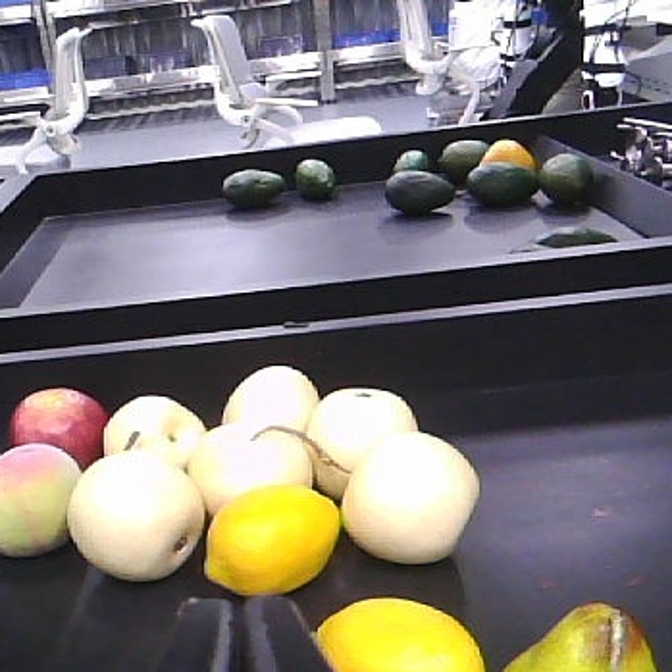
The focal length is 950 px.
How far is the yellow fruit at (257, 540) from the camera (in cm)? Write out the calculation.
Real size ≈ 7.9 cm
Endpoints: (206, 540), (336, 540)
Size in the image = 336 − 206 = 130 px
Depth = focal length × real size ÷ size in the image = 950 × 7.9 ÷ 130 = 57.7 cm
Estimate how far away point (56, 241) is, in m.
1.43
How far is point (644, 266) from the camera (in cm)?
87.3
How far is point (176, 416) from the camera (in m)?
0.69
